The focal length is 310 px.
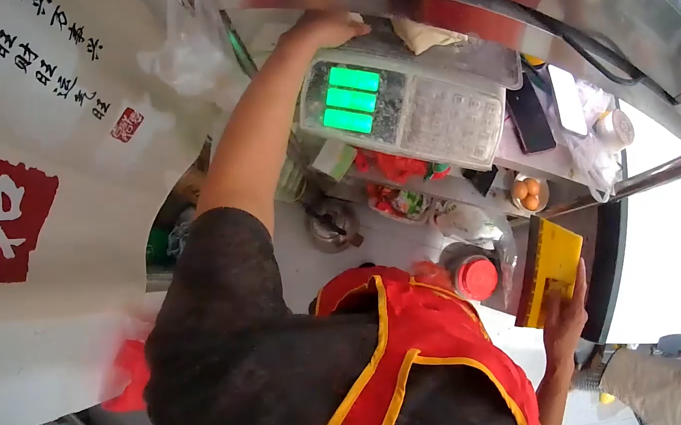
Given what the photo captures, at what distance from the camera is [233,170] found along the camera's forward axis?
0.29 metres

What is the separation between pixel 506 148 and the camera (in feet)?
1.54

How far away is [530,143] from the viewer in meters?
0.46

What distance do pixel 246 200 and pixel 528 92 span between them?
521mm

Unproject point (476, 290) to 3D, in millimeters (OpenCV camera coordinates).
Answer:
(497, 286, 1012)

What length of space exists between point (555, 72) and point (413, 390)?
62.4cm

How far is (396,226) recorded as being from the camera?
1258mm

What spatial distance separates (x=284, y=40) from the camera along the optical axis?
1.049 ft

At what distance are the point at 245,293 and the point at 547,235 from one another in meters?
0.47

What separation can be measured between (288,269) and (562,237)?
1139 millimetres

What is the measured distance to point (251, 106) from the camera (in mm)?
293

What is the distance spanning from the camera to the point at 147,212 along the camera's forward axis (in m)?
0.77

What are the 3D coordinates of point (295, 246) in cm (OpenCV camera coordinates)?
(-19.0, 14.8, 129.4)

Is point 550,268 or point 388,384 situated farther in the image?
point 550,268

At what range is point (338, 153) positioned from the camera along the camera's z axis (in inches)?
30.62

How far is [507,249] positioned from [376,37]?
82.5 cm

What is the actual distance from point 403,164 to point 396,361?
2.166 feet

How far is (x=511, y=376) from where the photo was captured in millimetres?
207

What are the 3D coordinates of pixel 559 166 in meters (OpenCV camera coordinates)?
(0.407, -0.081, 0.455)
